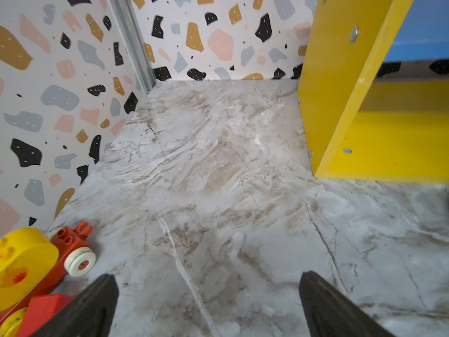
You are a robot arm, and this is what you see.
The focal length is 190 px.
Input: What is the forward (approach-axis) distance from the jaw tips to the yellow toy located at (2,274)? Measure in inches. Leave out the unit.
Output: 1.7
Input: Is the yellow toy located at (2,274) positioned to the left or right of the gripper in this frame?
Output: left
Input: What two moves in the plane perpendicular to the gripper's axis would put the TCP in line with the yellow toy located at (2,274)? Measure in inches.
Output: left 6.8 / down 2.1
